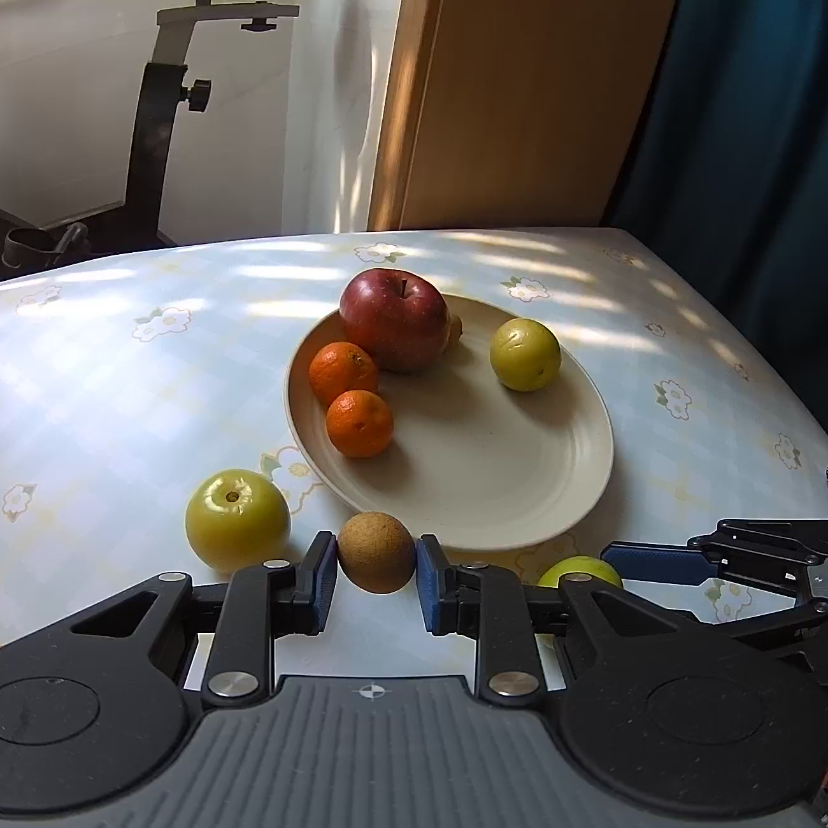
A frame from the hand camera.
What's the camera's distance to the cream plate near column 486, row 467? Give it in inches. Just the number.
10.5

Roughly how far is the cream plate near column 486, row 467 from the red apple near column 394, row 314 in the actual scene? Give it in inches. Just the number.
4.0

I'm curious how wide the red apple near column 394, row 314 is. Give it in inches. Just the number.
2.5

